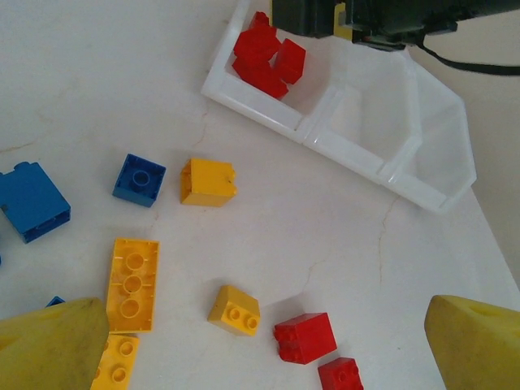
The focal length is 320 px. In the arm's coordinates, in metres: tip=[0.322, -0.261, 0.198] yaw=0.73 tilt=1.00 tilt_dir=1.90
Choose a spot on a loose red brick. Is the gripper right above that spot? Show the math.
Loose red brick: at (305, 337)
Going straight down, the gripper lands at: (146, 330)
Gap right in the image ≈ 0.127 m
Gap up in the image ≈ -0.004 m
Image right, in the arm's axes = (cos(yaw), sin(yaw)) = (cos(0.73), sin(0.73)) = (0.745, 0.667)
Image up, in the arm's axes = (-sin(yaw), cos(yaw)) = (-0.667, 0.745)
Move = gap right * image right + gap up * image up = 0.127 * (0.745, 0.667) + (-0.004) * (-0.667, 0.745) = (0.097, 0.082) m
Target = tip + move = (0.322, -0.261) + (0.097, 0.082) = (0.419, -0.179) m
Distance to move = sqrt(0.097^2 + 0.082^2) = 0.127 m
Lined up (within 0.02 m)? 0.127 >= 0.02, so no
